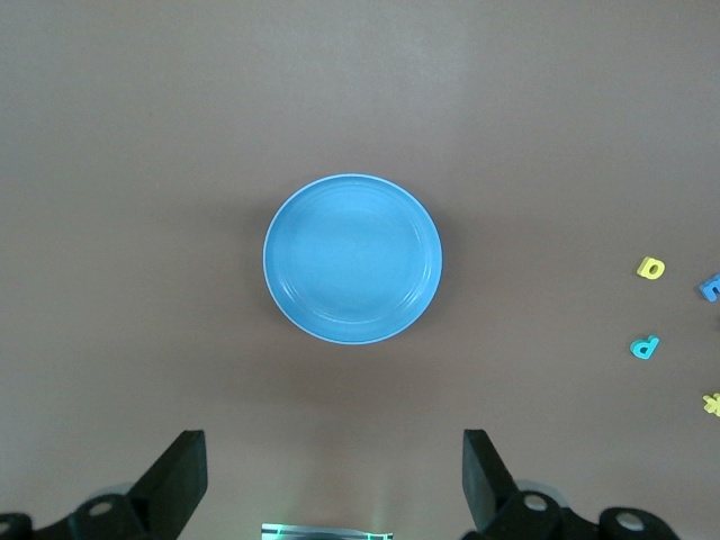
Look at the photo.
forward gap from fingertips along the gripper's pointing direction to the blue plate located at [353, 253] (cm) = 34
